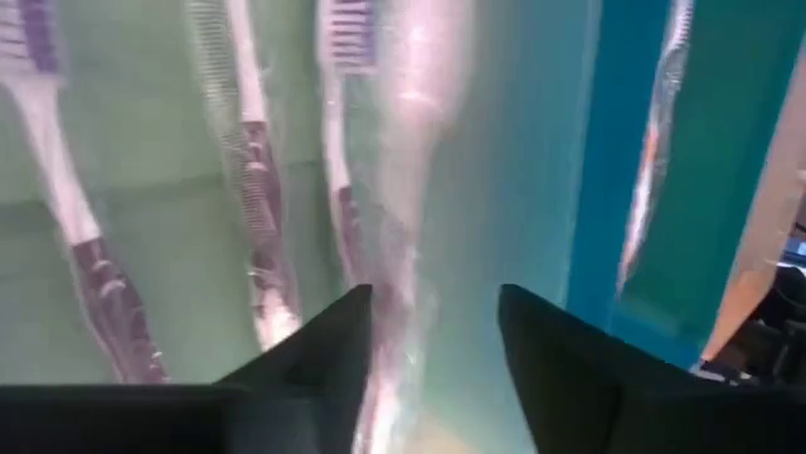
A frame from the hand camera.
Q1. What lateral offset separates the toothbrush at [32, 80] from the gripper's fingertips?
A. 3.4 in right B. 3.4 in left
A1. B. 3.4 in left

